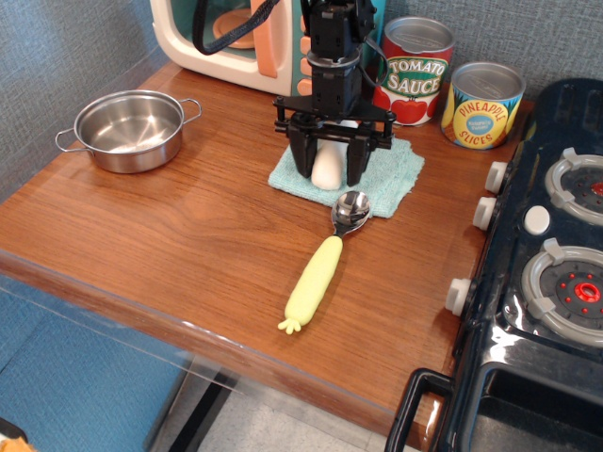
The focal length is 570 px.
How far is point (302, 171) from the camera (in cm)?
49.9
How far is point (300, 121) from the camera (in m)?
0.474
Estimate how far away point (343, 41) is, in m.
0.412
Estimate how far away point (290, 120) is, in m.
0.484
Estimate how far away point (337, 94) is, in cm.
44.1
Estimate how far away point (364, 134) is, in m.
0.457
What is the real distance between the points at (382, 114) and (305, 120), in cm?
6.6
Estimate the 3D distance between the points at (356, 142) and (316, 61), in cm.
7.3
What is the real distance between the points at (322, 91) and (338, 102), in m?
0.015
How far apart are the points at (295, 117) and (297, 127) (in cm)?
1.0
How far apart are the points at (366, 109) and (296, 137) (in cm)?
6.2
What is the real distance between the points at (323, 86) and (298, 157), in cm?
7.2
